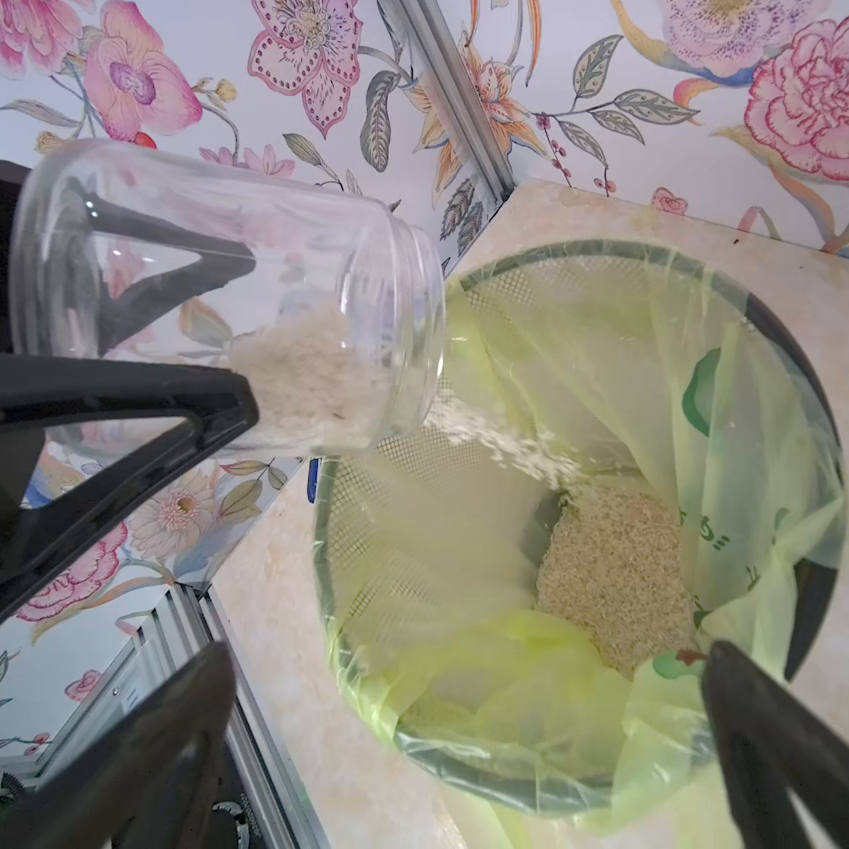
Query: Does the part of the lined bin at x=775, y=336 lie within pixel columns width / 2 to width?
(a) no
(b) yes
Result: (b) yes
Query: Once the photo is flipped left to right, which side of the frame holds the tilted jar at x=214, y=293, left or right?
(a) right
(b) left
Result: (a) right
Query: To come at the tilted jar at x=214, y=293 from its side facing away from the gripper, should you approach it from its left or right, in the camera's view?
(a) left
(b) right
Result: (a) left
